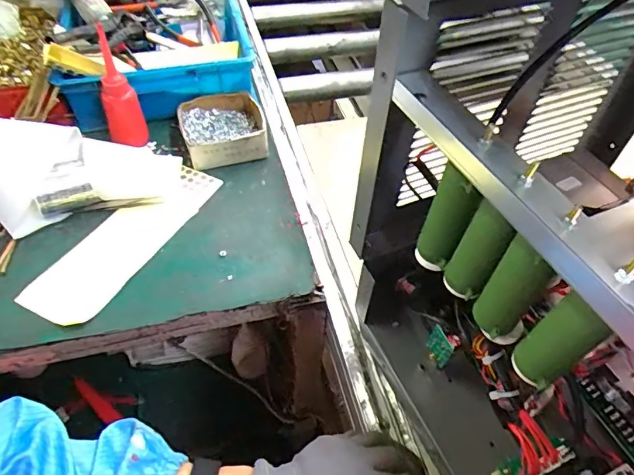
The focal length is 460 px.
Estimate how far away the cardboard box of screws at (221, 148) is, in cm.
65.8
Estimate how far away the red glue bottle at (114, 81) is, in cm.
60.7
